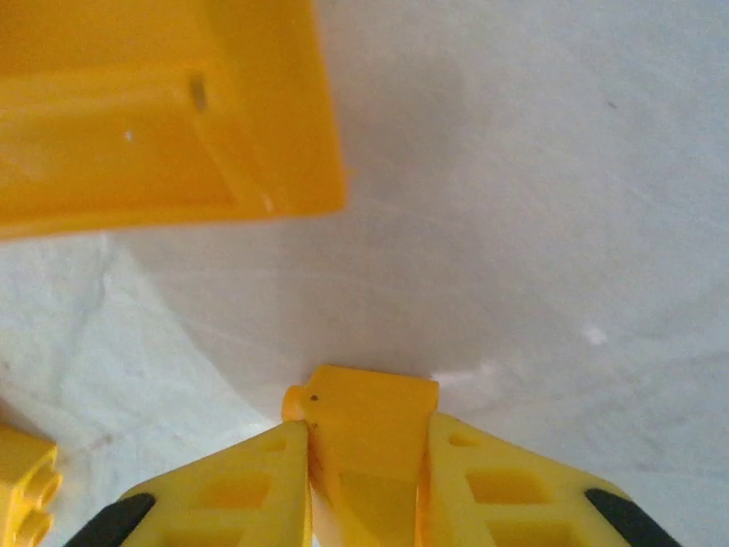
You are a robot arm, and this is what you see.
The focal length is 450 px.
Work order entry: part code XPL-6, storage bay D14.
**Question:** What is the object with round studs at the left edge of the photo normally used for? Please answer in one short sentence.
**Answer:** It is normally used as a toy piece that connects with others to build structures.

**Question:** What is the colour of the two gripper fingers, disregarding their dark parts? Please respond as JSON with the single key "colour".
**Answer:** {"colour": "yellow"}

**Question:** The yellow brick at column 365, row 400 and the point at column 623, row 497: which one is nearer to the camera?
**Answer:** point at column 623, row 497

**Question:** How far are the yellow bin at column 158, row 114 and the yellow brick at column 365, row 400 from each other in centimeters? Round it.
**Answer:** 7

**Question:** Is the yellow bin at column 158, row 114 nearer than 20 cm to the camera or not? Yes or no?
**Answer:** yes

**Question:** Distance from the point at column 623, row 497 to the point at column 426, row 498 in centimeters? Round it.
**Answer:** 3

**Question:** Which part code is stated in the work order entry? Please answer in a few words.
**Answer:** Part code XPL-6

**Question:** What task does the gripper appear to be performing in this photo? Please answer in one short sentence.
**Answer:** The gripper appears to be grasping a brick between its two fingers.

